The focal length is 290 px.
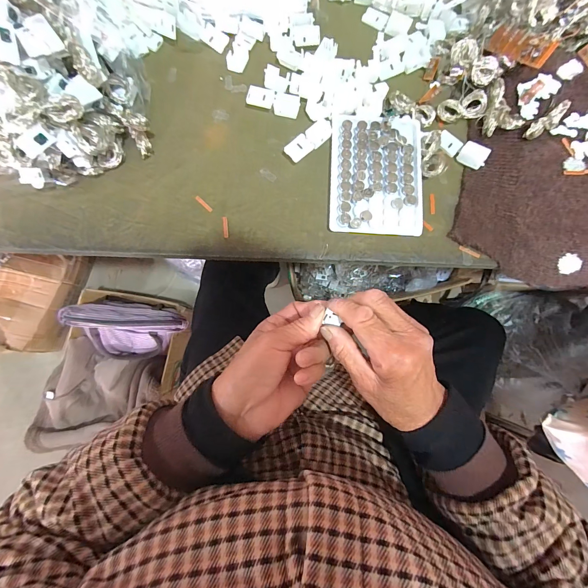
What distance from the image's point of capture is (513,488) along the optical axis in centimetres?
22.7

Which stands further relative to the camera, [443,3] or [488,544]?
[443,3]

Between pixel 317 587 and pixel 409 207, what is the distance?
0.992 ft

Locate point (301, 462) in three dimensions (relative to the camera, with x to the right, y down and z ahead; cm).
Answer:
(0.7, 15.3, 26.4)

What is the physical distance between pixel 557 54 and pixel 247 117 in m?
0.345

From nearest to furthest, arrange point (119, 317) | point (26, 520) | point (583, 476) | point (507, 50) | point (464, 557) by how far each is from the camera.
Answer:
1. point (464, 557)
2. point (26, 520)
3. point (507, 50)
4. point (583, 476)
5. point (119, 317)

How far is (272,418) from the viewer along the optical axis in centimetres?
23.4

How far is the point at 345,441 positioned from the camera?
289 millimetres

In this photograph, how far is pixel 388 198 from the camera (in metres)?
0.299

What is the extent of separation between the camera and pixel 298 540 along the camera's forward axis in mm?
175

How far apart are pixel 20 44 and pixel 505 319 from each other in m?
1.054

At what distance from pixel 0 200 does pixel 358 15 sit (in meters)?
0.436

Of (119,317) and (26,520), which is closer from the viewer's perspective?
(26,520)

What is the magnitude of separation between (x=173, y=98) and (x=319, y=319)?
0.287 meters

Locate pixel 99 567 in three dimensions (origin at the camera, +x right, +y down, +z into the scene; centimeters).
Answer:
(-11.9, 16.7, 17.7)

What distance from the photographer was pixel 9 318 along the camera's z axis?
759 millimetres

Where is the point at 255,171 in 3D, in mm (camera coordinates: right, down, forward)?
(-41, -129, 306)

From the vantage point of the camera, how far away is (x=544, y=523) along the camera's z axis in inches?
8.67

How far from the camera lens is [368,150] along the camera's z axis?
0.305 meters

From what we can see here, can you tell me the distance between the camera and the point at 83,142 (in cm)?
25.5

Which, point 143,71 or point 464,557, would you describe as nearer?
point 464,557

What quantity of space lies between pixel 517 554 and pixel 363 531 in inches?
5.92

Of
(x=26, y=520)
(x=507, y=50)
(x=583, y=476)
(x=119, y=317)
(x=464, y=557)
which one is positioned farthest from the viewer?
(x=119, y=317)
